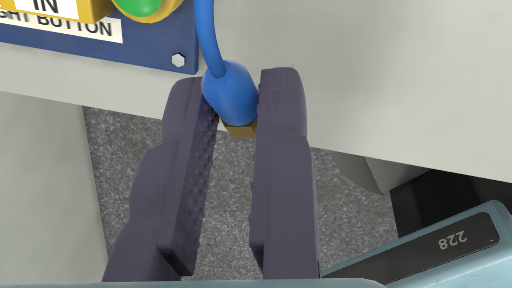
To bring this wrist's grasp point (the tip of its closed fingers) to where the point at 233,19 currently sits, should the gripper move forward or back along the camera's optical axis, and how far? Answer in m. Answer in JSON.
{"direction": "forward", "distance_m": 0.143}

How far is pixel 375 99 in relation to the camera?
27.8 centimetres

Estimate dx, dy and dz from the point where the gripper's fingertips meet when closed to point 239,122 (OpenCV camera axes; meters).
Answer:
(-0.007, 0.010, -0.005)

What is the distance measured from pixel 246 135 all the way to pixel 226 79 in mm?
31

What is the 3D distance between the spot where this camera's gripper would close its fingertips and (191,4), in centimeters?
15.7

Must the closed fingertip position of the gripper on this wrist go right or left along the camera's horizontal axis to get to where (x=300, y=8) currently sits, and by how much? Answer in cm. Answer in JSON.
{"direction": "right", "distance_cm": 2.7}

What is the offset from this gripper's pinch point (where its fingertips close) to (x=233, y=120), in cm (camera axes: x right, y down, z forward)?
(-0.9, 1.0, -0.7)

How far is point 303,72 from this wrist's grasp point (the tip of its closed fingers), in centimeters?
16.4

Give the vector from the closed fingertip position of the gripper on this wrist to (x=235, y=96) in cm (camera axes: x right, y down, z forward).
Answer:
(-0.7, 0.4, -1.9)

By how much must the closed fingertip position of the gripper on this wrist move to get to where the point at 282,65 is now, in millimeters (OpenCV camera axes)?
(17, -39, 156)

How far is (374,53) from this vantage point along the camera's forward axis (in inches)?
10.21

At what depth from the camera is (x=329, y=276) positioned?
522mm

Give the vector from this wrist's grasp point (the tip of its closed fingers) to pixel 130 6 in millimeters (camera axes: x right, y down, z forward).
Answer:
(-74, -62, 103)

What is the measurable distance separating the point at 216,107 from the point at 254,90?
0.012 meters

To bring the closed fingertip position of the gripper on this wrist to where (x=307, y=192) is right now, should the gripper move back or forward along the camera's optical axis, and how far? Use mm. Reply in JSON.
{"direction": "back", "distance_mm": 37}

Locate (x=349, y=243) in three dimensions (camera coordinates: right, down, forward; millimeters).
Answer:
(369, 393, 1527)

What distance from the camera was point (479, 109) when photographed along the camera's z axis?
10.65 inches

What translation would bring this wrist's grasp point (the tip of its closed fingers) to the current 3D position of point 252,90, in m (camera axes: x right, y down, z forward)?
(-0.003, 0.002, -0.013)

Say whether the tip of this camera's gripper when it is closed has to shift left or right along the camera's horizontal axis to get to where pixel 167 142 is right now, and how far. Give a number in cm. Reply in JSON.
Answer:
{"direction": "left", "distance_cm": 2.5}
